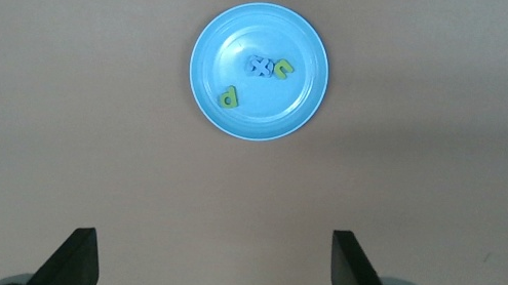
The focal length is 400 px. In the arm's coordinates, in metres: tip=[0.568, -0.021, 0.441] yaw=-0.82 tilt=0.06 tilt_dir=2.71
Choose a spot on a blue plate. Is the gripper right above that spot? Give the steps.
Blue plate: at (260, 73)
Where the gripper would land: (250, 110)
Offset right in the picture ~ 0.016 m
Offset up in the picture ~ 0.056 m
Picture right, in the arm's axes = (cos(yaw), sin(yaw)) = (cos(-0.82), sin(-0.82)) = (0.682, -0.731)
Picture up, in the arm's axes = (-sin(yaw), cos(yaw)) = (0.731, 0.682)
Move = offset right * picture right + offset up * picture up = 0.016 * (0.682, -0.731) + 0.056 * (0.731, 0.682) = (0.052, 0.026) m
Target = tip + move = (0.568, -0.021) + (0.052, 0.026) = (0.620, 0.005) m
Length of the move = sqrt(0.052**2 + 0.026**2) = 0.058 m
Lined up (within 0.02 m)? 0.058 >= 0.02, so no
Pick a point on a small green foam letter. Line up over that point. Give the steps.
Small green foam letter: at (228, 98)
Where the gripper would land: (250, 110)
Offset right in the picture ~ -0.033 m
Offset up in the picture ~ 0.019 m
Picture right, in the arm's axes = (cos(yaw), sin(yaw)) = (cos(-0.82), sin(-0.82)) = (0.682, -0.731)
Picture up, in the arm's axes = (-sin(yaw), cos(yaw)) = (0.731, 0.682)
Move = offset right * picture right + offset up * picture up = -0.033 * (0.682, -0.731) + 0.019 * (0.731, 0.682) = (-0.009, 0.037) m
Target = tip + move = (0.568, -0.021) + (-0.009, 0.037) = (0.559, 0.016) m
Length of the move = sqrt((-0.009)**2 + 0.037**2) = 0.038 m
Lined up before the move (within 0.02 m)? 0.038 >= 0.02, so no
